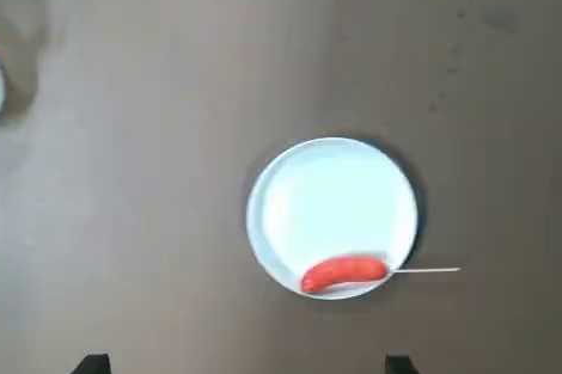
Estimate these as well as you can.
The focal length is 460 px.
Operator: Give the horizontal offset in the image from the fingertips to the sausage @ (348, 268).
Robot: Right: 86 millimetres.
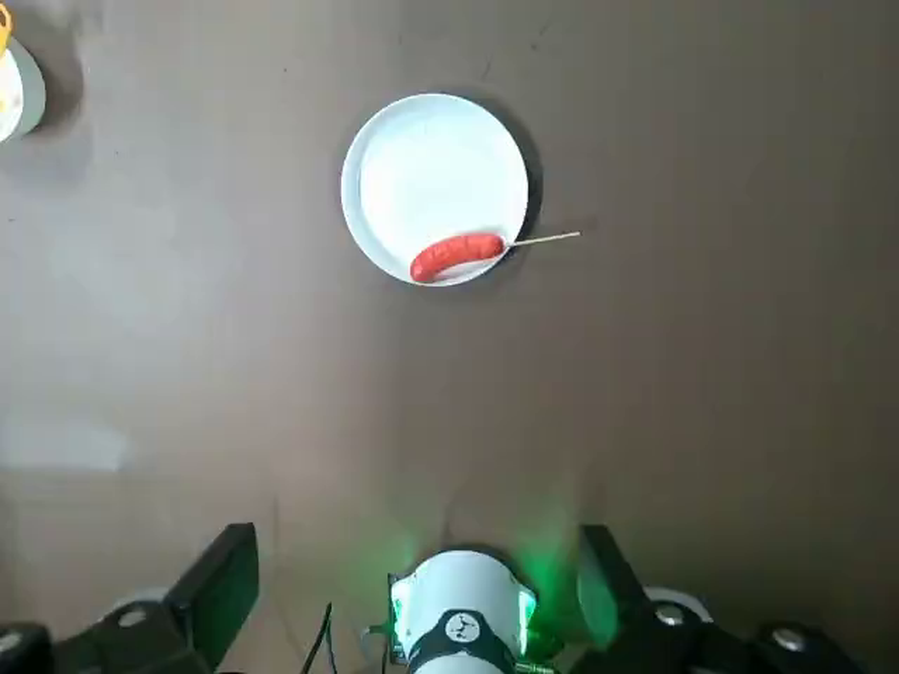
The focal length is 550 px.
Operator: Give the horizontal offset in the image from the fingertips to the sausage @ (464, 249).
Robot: Right: 20 millimetres.
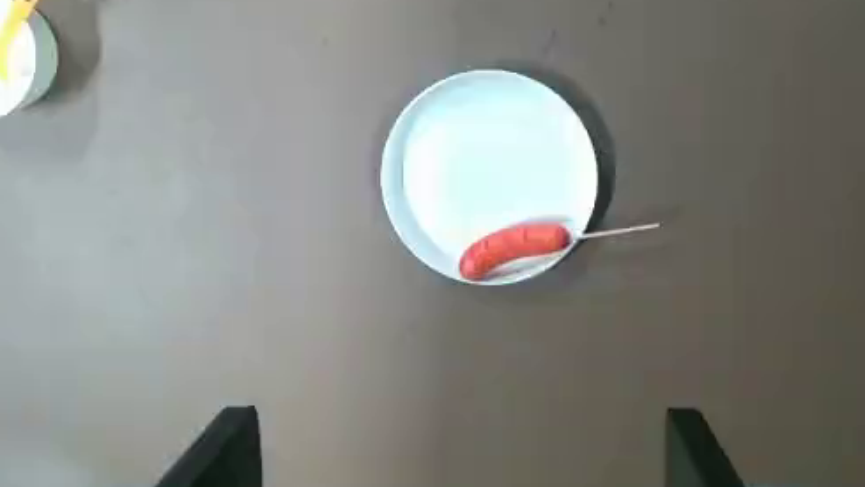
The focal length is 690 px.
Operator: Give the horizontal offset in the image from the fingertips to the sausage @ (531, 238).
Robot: Right: 29 millimetres.
